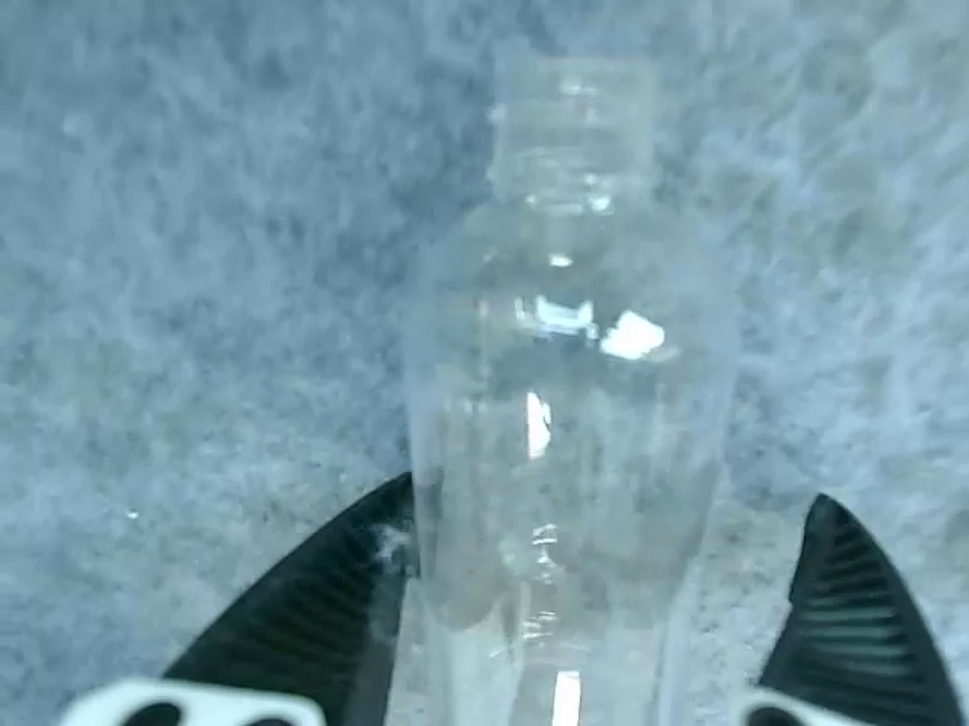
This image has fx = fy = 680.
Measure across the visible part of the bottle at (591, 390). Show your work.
Physical size ≈ 5.2 cm
Opposite edges: (408, 390), (730, 390)
Size in the image = 730 - 408 = 322 px
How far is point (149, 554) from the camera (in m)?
0.136
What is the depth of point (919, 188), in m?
0.095
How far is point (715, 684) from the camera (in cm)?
14.3
